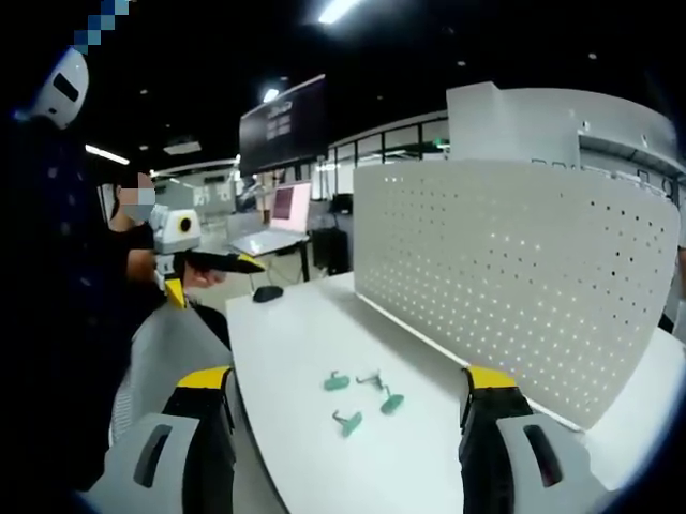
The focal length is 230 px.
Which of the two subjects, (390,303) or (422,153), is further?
(422,153)

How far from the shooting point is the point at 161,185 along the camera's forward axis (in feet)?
13.228

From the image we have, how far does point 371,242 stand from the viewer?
57.0 centimetres

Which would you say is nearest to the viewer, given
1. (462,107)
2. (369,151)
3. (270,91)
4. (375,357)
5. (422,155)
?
(375,357)

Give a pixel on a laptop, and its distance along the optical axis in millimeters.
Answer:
[282,220], 1037 millimeters

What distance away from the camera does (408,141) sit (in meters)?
3.914

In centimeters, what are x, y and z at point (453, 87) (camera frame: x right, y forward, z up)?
(146.0, 211.2, 241.6)

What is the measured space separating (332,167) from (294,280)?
3.468 m

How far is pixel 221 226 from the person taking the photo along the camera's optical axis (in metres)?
4.628

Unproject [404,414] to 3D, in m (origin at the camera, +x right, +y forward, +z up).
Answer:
(0.088, 0.281, -0.229)

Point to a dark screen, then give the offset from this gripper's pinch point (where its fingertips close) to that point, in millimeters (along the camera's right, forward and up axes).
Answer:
(283,126), offset (-264, 637, 609)

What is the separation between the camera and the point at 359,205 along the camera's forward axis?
0.582 meters

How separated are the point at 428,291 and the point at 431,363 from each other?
0.474 ft

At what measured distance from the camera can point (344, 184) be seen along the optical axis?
4970 millimetres

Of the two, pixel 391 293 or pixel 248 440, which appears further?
pixel 391 293

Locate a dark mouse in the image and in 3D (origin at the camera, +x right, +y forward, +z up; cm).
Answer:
(267,293), at (-23.6, 64.6, -8.8)

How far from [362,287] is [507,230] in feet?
1.429

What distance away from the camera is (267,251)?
0.798m

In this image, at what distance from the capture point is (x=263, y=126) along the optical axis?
0.831 m

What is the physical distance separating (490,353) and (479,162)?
1.050 ft
